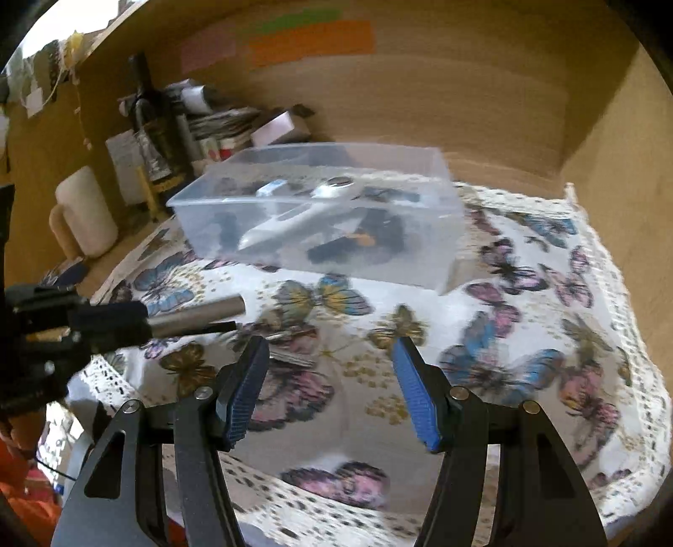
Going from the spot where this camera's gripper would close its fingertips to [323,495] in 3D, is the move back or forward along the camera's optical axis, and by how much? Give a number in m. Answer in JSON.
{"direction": "back", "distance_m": 0.026}

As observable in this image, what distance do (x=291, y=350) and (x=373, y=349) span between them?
0.185 feet

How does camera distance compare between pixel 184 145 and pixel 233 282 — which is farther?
pixel 184 145

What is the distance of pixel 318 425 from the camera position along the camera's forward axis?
135 millimetres

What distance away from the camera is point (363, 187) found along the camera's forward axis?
0.337 metres

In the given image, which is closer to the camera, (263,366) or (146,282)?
(263,366)

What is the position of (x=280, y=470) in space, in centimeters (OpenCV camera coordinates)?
(-2.7, 10.7, 11.4)

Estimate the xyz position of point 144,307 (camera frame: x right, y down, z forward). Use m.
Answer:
(-0.120, 0.018, 0.137)

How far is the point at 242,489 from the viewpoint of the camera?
10.4cm

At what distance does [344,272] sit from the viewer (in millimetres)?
218

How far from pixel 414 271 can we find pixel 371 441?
12.7cm

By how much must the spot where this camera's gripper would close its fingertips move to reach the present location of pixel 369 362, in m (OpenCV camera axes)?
(0.025, 0.018, 0.034)

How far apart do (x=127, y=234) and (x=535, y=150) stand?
2.311ft

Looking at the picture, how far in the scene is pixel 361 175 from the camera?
1.145 ft

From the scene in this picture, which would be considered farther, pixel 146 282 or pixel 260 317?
pixel 146 282

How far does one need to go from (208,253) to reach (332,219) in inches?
5.77

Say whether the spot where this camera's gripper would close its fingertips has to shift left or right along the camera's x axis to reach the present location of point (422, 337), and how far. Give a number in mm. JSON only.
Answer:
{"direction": "right", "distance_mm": 64}

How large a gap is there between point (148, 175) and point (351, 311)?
0.368 meters

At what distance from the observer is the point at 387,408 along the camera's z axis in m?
0.139

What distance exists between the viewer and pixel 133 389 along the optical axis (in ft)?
0.485

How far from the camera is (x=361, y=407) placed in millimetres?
142

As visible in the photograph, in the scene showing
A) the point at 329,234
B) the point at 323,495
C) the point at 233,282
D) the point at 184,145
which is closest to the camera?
the point at 323,495

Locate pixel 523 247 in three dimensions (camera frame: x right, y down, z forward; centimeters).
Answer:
(21.5, -3.5, 22.8)

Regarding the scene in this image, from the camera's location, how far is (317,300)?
20.5 cm

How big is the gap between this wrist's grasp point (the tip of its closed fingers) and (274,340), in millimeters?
66

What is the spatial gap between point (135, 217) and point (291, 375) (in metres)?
0.472

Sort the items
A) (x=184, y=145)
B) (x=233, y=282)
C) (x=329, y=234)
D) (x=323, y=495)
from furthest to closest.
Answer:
(x=184, y=145) → (x=233, y=282) → (x=329, y=234) → (x=323, y=495)
